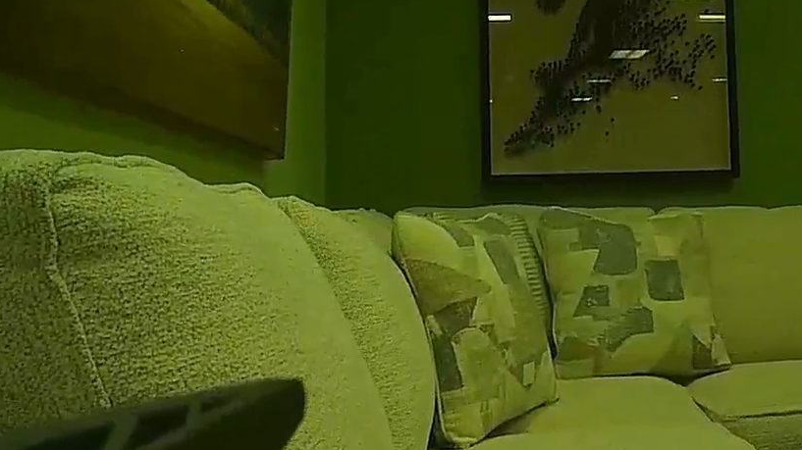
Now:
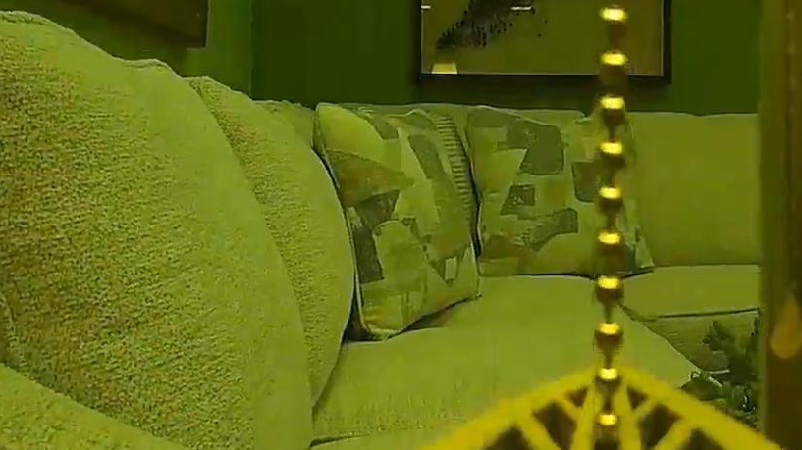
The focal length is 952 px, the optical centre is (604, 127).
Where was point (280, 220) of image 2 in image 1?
[366, 335]
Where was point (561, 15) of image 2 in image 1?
[626, 111]
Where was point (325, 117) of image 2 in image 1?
[402, 225]
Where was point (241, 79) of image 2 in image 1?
[319, 189]
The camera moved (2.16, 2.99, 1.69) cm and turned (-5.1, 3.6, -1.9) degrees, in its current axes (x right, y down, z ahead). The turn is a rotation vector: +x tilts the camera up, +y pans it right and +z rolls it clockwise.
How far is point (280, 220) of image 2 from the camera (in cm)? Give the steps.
In image 1: (366, 335)
Lens distortion: small
With the camera's turn undone = (366, 335) rotated by (5.1, -3.6, 1.9) degrees = (300, 242)
Parallax in y = 242 - 220 = 22 px
Pixels from centre = 242 - 127 = 115 px
Depth = (focal length * move down - pixels from centre * move ahead) / parallax = (952 * 2.99 - 115 * 1.69) / 22 = (2846.48 - 194.35) / 22 = 2652.13 / 22 = 120.6 cm
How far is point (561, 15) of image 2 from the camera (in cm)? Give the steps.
In image 1: (626, 111)
Lens distortion: small
With the camera's turn undone = (626, 111) rotated by (5.1, -3.6, 1.9) degrees = (568, 26)
Parallax in y = 26 - 15 = 11 px
Pixels from centre = 26 - 127 = -101 px
Depth = (focal length * move down - pixels from centre * move ahead) / parallax = (952 * 2.99 - (-101) * 1.69) / 11 = (2846.48 - (-170.69)) / 11 = 3017.17 / 11 = 274.3 cm
